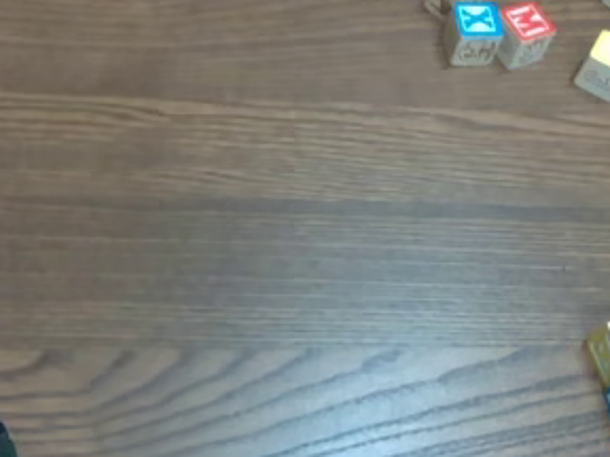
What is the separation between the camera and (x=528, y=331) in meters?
0.38

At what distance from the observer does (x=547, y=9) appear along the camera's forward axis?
19.69 inches

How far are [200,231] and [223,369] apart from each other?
0.08 m

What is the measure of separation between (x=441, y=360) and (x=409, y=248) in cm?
6.9

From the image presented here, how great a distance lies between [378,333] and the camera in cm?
37.8

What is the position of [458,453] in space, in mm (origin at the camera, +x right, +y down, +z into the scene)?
(80, 116, 351)

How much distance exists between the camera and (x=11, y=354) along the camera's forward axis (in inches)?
14.24

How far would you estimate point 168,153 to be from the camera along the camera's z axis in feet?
1.38

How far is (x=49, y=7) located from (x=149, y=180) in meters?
0.15

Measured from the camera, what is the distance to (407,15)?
0.49 meters

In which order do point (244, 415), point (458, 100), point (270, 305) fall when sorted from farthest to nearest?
point (458, 100)
point (270, 305)
point (244, 415)

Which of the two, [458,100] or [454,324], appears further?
[458,100]

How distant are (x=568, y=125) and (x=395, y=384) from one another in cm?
21.8

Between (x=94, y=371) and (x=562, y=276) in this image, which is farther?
(x=562, y=276)

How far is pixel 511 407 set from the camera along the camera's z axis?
363 millimetres

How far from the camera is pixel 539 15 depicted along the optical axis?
45.5cm

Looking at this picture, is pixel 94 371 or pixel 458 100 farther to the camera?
pixel 458 100

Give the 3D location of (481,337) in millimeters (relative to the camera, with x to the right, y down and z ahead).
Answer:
(100, 61, 380)

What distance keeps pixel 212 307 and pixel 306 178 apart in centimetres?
9.7

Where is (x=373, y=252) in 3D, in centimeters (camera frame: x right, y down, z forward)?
(4.1, 1.4, 39.9)

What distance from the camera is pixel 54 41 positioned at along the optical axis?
45.3 cm

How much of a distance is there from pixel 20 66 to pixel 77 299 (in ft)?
0.54

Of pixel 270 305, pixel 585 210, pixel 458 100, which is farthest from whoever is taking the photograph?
pixel 458 100
